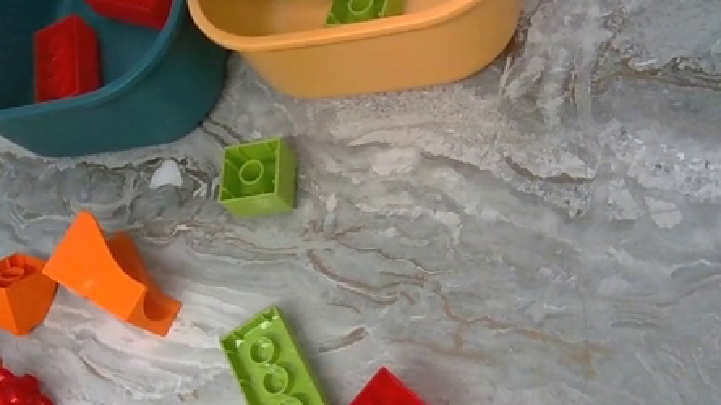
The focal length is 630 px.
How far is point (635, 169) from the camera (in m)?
0.274
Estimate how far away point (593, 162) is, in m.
0.281
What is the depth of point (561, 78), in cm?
30.0
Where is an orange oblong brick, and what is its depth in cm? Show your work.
Position in the image: (101, 269)
Endpoints: (61, 240), (178, 310)
Span in the image = sqrt((178 - 61)^2 + (310 - 240)^2) = 136 px
Real span: about 6.9 cm
Distance from the camera = focal length * real span / span in the image = 630 * 6.9 / 136 = 32.0 cm
